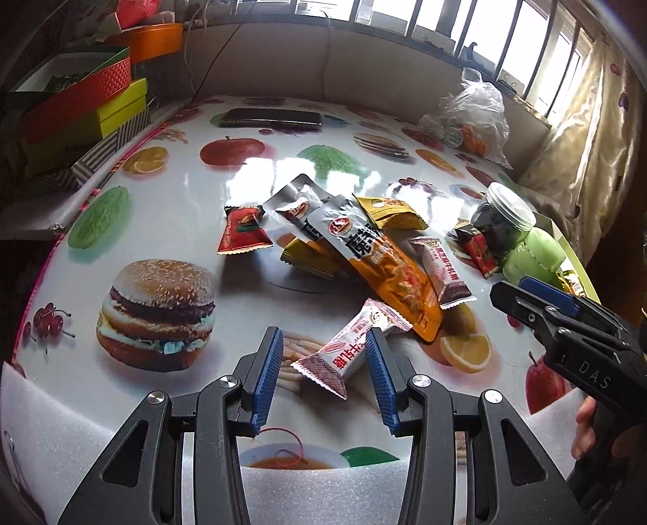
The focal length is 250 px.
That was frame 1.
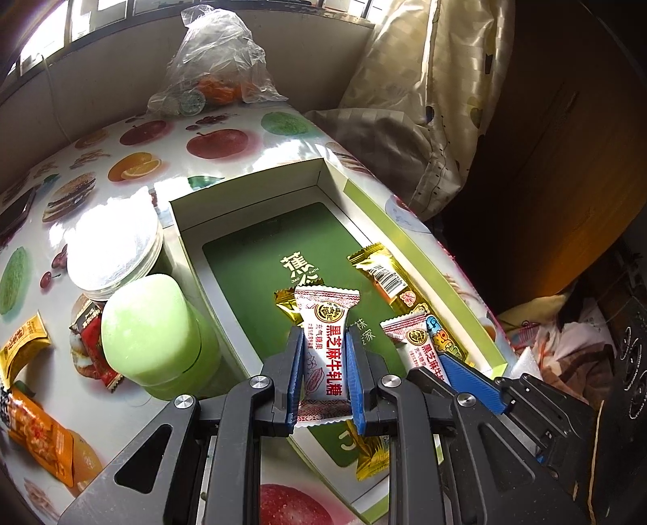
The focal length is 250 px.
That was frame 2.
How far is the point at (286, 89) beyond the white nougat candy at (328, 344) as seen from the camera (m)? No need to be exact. 0.37m
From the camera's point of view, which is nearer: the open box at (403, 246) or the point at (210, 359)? The point at (210, 359)
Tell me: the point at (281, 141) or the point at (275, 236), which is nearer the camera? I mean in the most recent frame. The point at (275, 236)
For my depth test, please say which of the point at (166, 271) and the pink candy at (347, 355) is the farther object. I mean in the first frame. The point at (166, 271)
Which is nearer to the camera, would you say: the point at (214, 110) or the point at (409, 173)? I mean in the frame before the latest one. The point at (409, 173)
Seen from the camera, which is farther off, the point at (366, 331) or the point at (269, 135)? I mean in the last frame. The point at (269, 135)
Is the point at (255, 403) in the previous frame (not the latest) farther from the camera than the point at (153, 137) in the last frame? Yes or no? No
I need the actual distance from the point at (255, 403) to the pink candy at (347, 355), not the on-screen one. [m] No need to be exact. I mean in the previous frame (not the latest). 0.07m
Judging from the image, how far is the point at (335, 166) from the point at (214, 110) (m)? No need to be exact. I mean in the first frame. 0.29m
